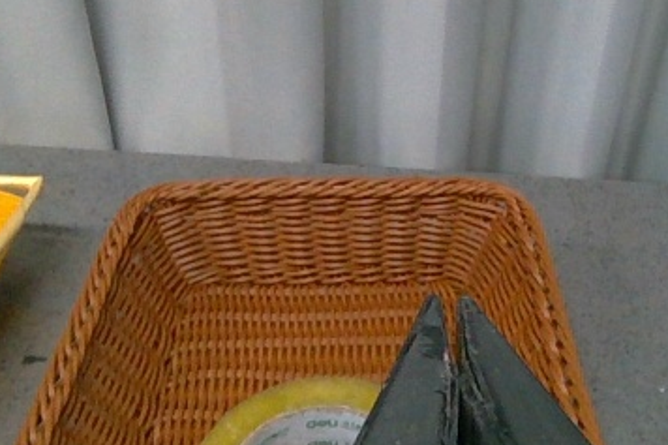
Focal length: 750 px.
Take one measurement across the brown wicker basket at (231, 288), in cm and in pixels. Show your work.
Actual span ~ 26.7 cm
Opposite edges: (21, 434), (551, 260)
Apparent span = sqrt((551 - 21)**2 + (434 - 260)**2) = 558 px
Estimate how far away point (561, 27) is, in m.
0.549
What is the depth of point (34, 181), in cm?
46.4
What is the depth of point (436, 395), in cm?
7.8
